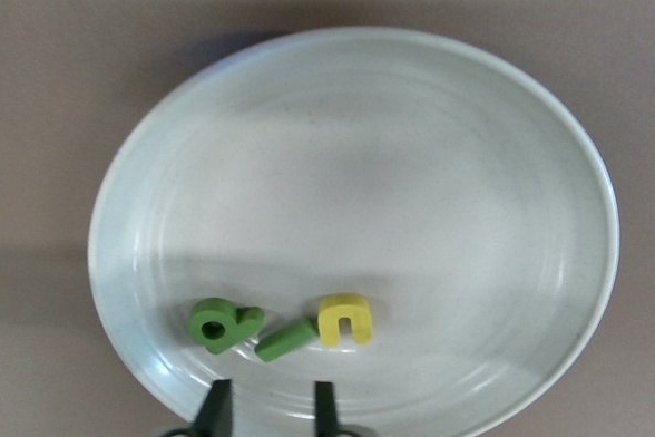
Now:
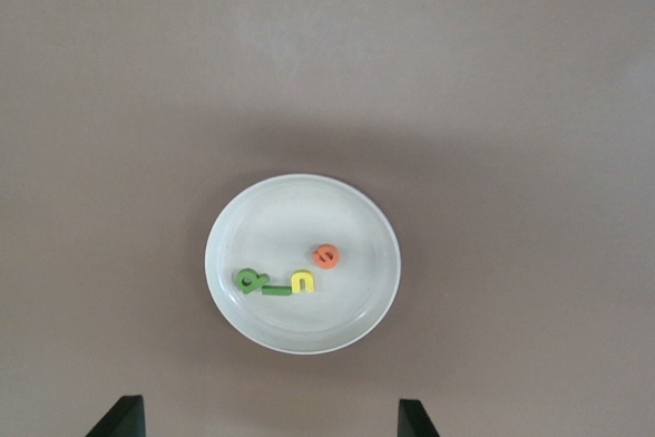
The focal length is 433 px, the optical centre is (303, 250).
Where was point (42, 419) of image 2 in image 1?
out of view
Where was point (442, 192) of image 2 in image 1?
out of view
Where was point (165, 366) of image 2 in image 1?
out of view
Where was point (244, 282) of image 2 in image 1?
[208, 331]
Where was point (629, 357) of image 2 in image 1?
out of view
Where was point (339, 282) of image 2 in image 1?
[430, 316]
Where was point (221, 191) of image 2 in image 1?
[112, 111]
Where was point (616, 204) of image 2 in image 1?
out of view
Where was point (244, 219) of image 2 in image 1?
[185, 184]
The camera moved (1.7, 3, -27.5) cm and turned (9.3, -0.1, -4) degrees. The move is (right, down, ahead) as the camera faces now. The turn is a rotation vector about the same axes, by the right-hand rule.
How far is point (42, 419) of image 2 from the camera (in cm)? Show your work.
Same point in image 1: out of view, so can't triangulate
Depth ≈ 56.3 cm
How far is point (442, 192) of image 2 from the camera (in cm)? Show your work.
Same point in image 1: out of view, so can't triangulate
Depth ≈ 42.5 cm
